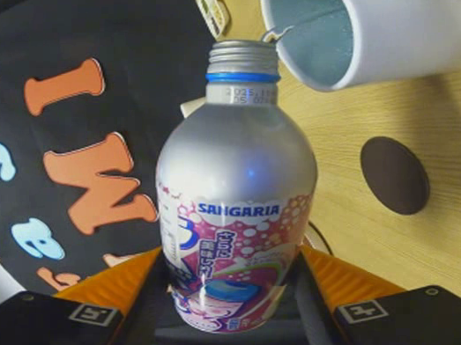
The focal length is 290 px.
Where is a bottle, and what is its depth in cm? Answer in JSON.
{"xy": [237, 167], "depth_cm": 9.2}
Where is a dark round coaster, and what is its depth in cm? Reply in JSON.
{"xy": [394, 174], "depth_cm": 20.2}
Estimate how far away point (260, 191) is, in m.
0.092
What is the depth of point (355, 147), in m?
0.249
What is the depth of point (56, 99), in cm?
79.1
